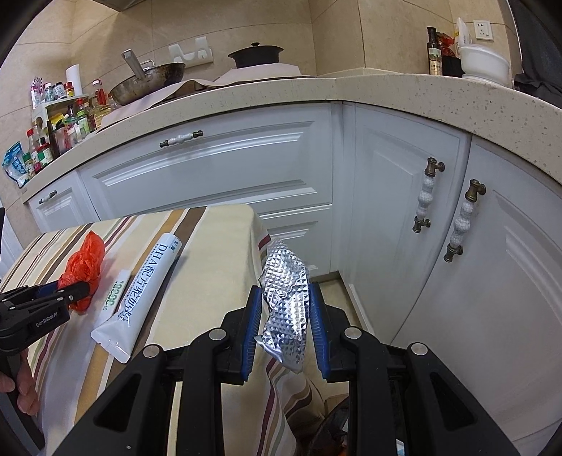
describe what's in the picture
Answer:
A kitchen with pale cabinets under a curved stone counter, a table with a striped cloth, and black gripper fingers around a shiny patterned item.
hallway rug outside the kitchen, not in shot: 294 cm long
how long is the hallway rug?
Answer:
294 cm
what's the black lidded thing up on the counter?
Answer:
It's a cooking pot.
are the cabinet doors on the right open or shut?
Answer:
They're shut.
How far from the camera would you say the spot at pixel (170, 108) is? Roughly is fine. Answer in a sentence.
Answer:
The z-distance from the camera to the spot at pixel (170, 108) is 43 cm.
